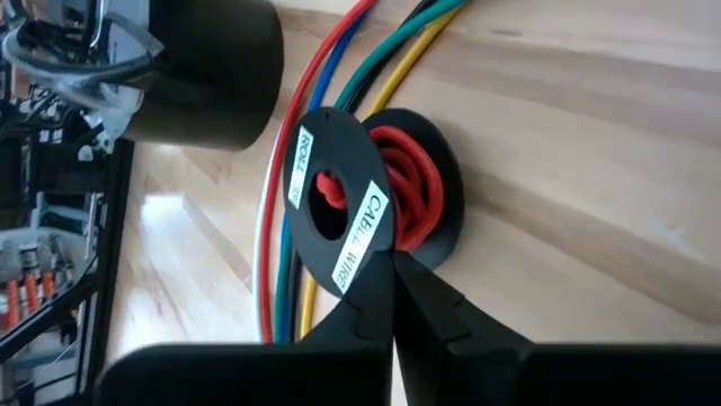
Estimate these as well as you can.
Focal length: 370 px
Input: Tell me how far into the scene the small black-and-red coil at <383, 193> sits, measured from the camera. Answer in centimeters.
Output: 10.5cm
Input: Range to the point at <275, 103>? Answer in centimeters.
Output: 22.1cm
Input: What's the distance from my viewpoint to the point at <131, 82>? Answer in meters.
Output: 0.150m
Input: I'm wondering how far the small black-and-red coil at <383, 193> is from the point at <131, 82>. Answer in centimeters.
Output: 12.0cm
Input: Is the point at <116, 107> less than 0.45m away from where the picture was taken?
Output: yes
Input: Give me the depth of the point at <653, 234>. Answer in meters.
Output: 0.096m
